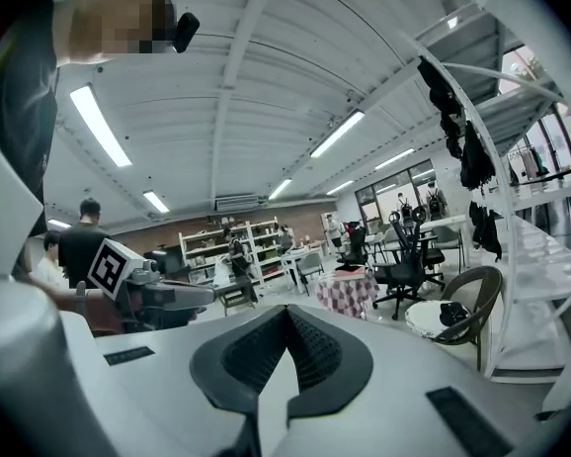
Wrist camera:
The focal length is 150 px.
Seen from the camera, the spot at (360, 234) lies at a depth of 259 centimetres.
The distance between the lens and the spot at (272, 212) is 456 centimetres.
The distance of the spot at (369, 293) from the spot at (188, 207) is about 457 centimetres.
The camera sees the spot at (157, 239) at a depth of 350 centimetres.
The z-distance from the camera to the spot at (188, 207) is 386 centimetres.
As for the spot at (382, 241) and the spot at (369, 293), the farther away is the spot at (382, 241).
